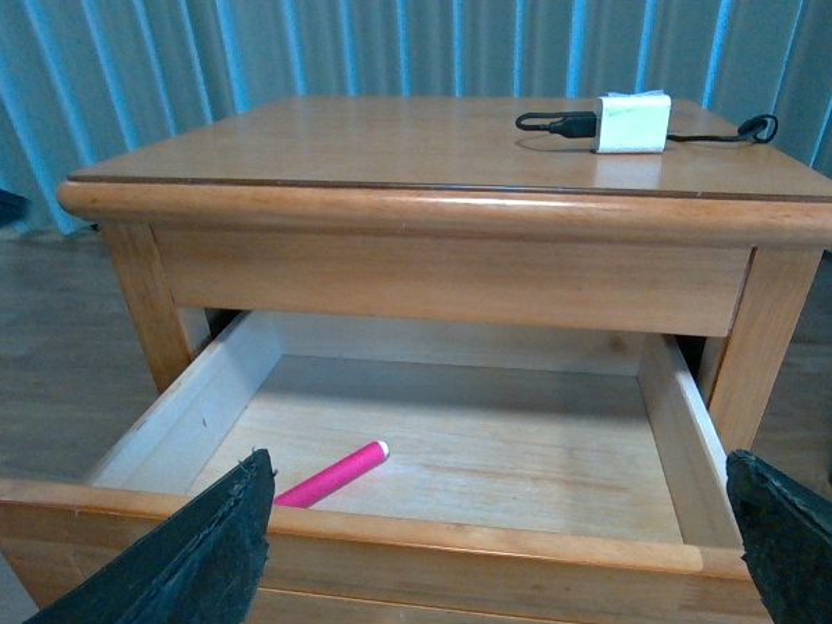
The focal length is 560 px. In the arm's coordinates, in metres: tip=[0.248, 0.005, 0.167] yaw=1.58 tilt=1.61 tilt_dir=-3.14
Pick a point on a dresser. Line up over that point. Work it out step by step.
Dresser: pixel (459, 207)
Going straight down, the gripper lands: below the picture
Error right in the picture ≈ -0.001 m
Error up in the picture ≈ 0.230 m
Picture right, in the arm's axes = (cos(yaw), sin(yaw)) = (cos(1.58), sin(1.58)) = (-0.009, 1.000)
Picture up, in the arm's axes = (-sin(yaw), cos(yaw)) = (-1.000, -0.009)
Move = error right × picture right + error up × picture up = -0.001 × (-0.009, 1.000) + 0.230 × (-1.000, -0.009) = (-0.230, -0.003) m
New position = tip + move = (0.248, 0.005) + (-0.230, -0.003) = (0.018, 0.002) m
Distance to move = √((-0.230)² + (-0.003)²) = 0.230 m
Lined up before the move (within 0.02 m)? 0.230 ≥ 0.02, so no
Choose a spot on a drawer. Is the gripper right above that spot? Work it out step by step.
Drawer: pixel (489, 542)
Going straight down, the gripper lands: below the picture
Error right in the picture ≈ 0.007 m
Error up in the picture ≈ 0.079 m
Picture right, in the arm's axes = (cos(yaw), sin(yaw)) = (cos(1.58), sin(1.58)) = (-0.009, 1.000)
Picture up, in the arm's axes = (-sin(yaw), cos(yaw)) = (-1.000, -0.009)
Move = error right × picture right + error up × picture up = 0.007 × (-0.009, 1.000) + 0.079 × (-1.000, -0.009) = (-0.079, 0.006) m
New position = tip + move = (0.248, 0.005) + (-0.079, 0.006) = (0.169, 0.011) m
Distance to move = √((-0.079)² + 0.006²) = 0.079 m
Lined up (within 0.02 m)? 0.079 ≥ 0.02, so no
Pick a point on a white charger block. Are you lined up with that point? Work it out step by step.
White charger block: pixel (634, 124)
Going straight down, the gripper lands: below the picture
Error right in the picture ≈ 0.117 m
Error up in the picture ≈ 0.309 m
Picture right, in the arm's axes = (cos(yaw), sin(yaw)) = (cos(1.58), sin(1.58)) = (-0.009, 1.000)
Picture up, in the arm's axes = (-sin(yaw), cos(yaw)) = (-1.000, -0.009)
Move = error right × picture right + error up × picture up = 0.117 × (-0.009, 1.000) + 0.309 × (-1.000, -0.009) = (-0.310, 0.114) m
New position = tip + move = (0.248, 0.005) + (-0.310, 0.114) = (-0.062, 0.119) m
Distance to move = √((-0.310)² + 0.114²) = 0.330 m
Lined up (within 0.02 m)? 0.330 ≥ 0.02, so no
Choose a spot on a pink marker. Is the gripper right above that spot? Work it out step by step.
Pink marker: pixel (329, 475)
Going straight down, the gripper lands: below the picture
Error right in the picture ≈ -0.094 m
Error up in the picture ≈ 0.217 m
Picture right, in the arm's axes = (cos(yaw), sin(yaw)) = (cos(1.58), sin(1.58)) = (-0.009, 1.000)
Picture up, in the arm's axes = (-sin(yaw), cos(yaw)) = (-1.000, -0.009)
Move = error right × picture right + error up × picture up = -0.094 × (-0.009, 1.000) + 0.217 × (-1.000, -0.009) = (-0.216, -0.096) m
New position = tip + move = (0.248, 0.005) + (-0.216, -0.096) = (0.032, -0.091) m
Distance to move = √((-0.216)² + (-0.096)²) = 0.236 m
Lined up (within 0.02 m)? 0.236 ≥ 0.02, so no
